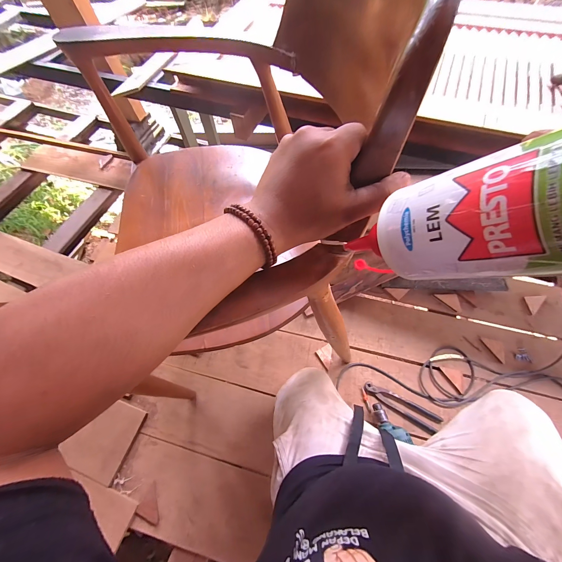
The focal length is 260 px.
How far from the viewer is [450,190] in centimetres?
13.5

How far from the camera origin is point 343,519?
0.742 feet

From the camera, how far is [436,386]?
76.7 cm

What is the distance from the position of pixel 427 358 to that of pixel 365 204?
0.78 m

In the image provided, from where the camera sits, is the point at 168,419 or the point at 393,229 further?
the point at 168,419

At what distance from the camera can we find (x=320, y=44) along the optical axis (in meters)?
0.37

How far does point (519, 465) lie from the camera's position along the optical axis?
16.47 inches

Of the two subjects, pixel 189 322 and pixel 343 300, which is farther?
pixel 343 300

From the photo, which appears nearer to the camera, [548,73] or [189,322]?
[189,322]

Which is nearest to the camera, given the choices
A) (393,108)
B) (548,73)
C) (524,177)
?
(524,177)

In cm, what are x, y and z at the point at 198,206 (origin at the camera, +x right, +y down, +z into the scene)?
(-17.7, -16.0, 56.4)

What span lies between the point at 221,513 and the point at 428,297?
869 mm

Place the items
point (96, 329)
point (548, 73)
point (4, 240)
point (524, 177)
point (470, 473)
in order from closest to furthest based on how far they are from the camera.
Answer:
1. point (524, 177)
2. point (96, 329)
3. point (470, 473)
4. point (548, 73)
5. point (4, 240)

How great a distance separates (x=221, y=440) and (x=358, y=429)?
417 millimetres

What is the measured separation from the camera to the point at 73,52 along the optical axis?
45.4cm

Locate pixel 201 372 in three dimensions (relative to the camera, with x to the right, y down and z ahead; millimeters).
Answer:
(-251, 291, 829)

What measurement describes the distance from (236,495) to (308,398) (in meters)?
0.34

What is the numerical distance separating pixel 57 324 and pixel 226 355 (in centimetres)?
74.4

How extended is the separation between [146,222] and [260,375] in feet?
1.79

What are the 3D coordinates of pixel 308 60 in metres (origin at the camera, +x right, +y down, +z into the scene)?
(0.043, -0.345, 0.410)

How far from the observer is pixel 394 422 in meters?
0.74

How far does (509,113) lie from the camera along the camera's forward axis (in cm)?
58.7

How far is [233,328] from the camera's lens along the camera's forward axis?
434mm
